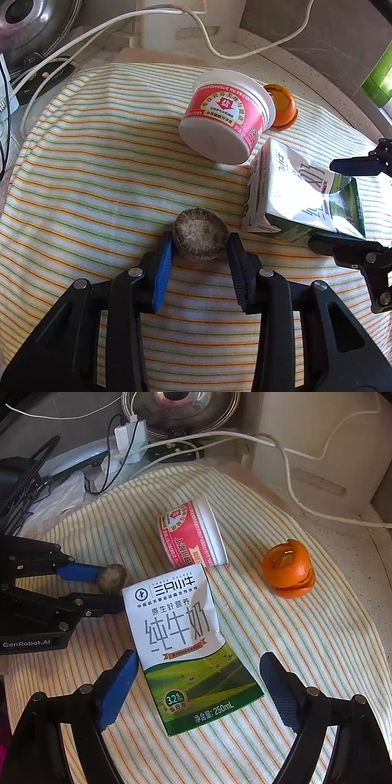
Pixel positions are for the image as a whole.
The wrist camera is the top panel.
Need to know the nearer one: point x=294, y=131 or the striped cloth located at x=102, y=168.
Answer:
striped cloth located at x=102, y=168
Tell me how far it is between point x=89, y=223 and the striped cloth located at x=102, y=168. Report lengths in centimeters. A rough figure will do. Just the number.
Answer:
5
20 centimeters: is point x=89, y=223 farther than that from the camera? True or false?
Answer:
False.
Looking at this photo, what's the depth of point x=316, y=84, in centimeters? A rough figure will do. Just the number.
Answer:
30
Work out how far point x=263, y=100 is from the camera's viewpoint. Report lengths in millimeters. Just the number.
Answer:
112
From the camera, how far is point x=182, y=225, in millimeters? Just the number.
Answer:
110
